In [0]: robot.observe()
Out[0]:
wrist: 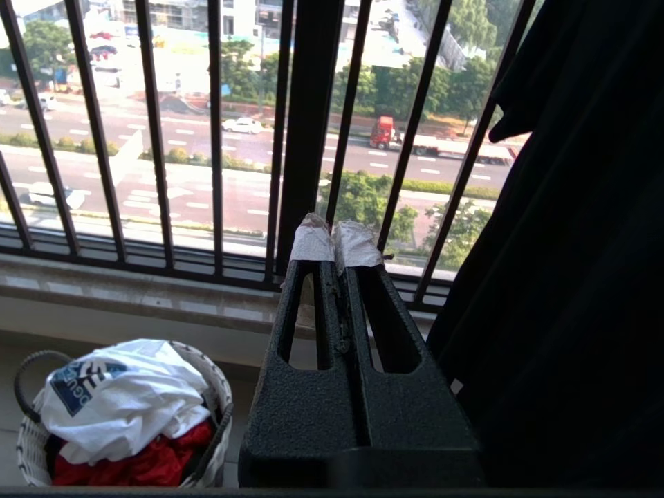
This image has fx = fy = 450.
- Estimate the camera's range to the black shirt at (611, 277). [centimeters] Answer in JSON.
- {"estimate_cm": 42.6}
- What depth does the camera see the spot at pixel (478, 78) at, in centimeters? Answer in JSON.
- {"estimate_cm": 83.7}
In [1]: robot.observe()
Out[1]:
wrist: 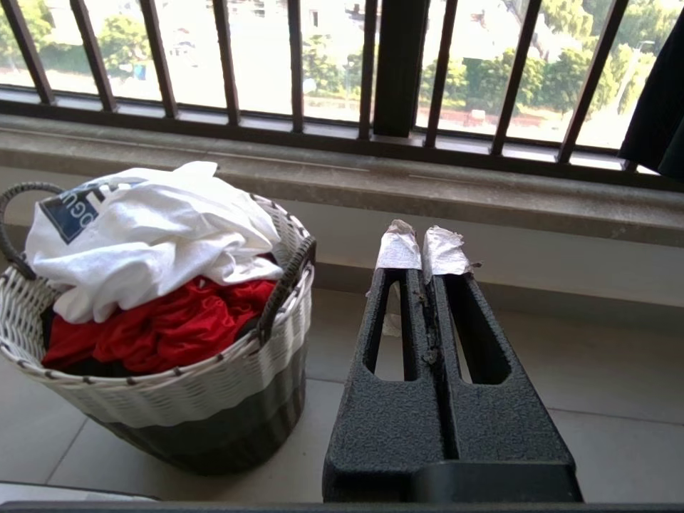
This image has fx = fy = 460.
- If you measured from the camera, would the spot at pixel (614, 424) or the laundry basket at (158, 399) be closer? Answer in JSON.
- {"estimate": "laundry basket at (158, 399)"}
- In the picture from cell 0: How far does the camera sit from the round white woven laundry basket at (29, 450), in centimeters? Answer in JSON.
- {"estimate_cm": 76.6}
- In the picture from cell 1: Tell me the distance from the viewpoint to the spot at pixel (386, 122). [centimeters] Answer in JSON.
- {"estimate_cm": 89.3}
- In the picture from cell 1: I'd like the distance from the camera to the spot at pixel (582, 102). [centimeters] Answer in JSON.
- {"estimate_cm": 77.9}
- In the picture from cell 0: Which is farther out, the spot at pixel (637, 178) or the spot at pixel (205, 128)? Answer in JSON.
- {"estimate": "spot at pixel (205, 128)"}
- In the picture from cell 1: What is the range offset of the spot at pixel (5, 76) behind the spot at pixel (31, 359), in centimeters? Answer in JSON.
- {"estimate_cm": 45.4}
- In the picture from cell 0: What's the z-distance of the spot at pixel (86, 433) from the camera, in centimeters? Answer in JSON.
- {"estimate_cm": 71.0}
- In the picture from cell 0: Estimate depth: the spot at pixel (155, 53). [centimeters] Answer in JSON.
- {"estimate_cm": 81.8}
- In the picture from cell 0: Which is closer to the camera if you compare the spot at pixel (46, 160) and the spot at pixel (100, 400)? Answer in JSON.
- {"estimate": "spot at pixel (100, 400)"}
